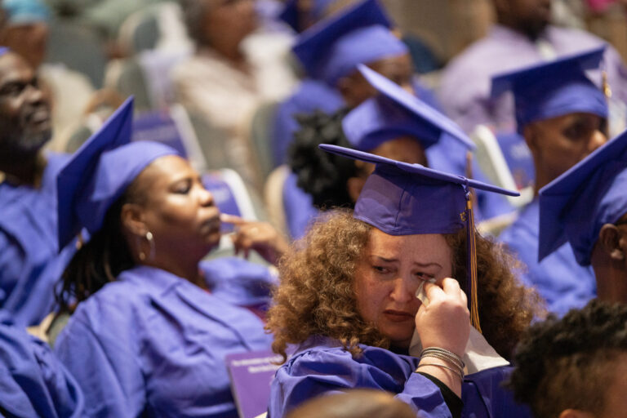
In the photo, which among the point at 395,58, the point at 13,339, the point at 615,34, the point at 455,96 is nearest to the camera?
the point at 13,339

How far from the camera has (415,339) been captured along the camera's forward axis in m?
3.82

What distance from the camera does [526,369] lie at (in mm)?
3445

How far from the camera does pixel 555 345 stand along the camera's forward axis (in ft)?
11.1

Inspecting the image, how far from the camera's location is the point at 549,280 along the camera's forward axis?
19.1 ft

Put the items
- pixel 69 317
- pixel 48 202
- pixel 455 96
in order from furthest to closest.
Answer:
1. pixel 455 96
2. pixel 48 202
3. pixel 69 317

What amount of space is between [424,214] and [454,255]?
0.17m

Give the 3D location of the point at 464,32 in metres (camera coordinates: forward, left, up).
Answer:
(13.63, -1.16, 1.35)

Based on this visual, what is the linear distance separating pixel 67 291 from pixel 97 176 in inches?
14.6

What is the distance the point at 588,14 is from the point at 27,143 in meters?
7.37

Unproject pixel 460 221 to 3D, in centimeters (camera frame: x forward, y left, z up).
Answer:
(388, -32, -3)

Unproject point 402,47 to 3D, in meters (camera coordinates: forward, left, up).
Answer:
(8.19, -0.41, 0.74)

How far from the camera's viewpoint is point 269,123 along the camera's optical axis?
8.99 metres

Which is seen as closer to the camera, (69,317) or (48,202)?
(69,317)

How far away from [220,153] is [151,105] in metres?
1.11

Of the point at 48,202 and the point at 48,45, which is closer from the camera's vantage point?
the point at 48,202

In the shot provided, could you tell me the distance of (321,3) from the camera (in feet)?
35.5

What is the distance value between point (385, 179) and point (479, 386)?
494 mm

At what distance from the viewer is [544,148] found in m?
6.30

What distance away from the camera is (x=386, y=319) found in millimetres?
3850

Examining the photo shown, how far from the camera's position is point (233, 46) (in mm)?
10937

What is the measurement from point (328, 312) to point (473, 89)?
618 centimetres
